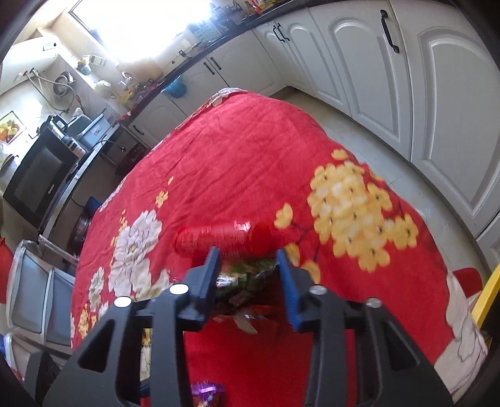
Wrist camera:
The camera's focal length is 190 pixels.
In the camera's frame, what displacement brings the red tube-shaped container @ (237, 240) to where the red floral cloth @ (250, 157) is? Give left/right, up/down and forward/back.
1.1 cm to the right, 8.1 cm up and 8.5 cm forward
Is the 4.7 cm opening of the gripper too small for the red tube-shaped container @ (237, 240)? (yes/no)
no
